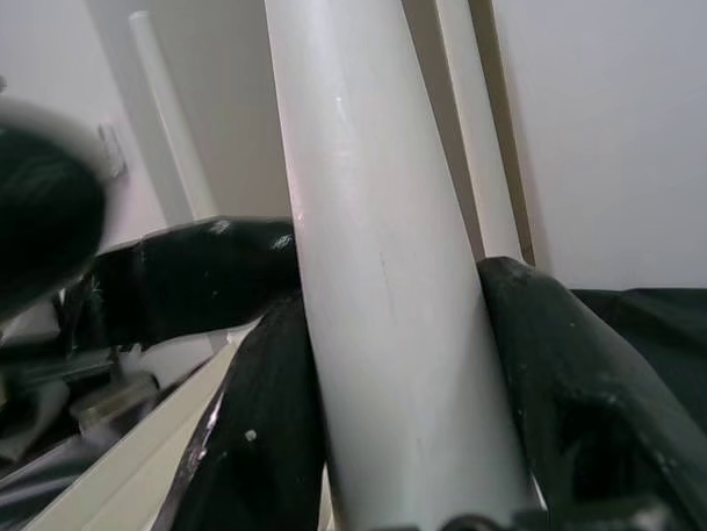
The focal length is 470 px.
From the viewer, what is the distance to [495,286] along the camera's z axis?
77 millimetres

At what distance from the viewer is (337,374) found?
0.240ft

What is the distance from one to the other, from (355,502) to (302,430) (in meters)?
0.015

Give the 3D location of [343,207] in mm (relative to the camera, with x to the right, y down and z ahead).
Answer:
(-2, -9, 77)

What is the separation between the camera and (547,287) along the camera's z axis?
71mm

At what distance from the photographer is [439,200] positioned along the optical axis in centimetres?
8.2

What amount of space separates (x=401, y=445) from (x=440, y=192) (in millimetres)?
43

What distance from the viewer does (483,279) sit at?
8.1cm

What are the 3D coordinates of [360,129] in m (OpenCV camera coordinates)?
(0.001, -0.023, 0.079)

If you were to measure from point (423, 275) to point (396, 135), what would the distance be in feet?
0.082

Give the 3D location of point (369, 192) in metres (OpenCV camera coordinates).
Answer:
(0.003, -0.012, 0.077)

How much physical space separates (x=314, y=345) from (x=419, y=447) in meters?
0.022

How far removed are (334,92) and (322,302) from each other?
36mm

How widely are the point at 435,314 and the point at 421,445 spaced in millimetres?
19

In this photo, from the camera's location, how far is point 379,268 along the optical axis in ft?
0.240

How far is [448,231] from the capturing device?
0.264 ft

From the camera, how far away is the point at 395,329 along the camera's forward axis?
7.1 centimetres

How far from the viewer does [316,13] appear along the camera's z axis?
8.6 cm
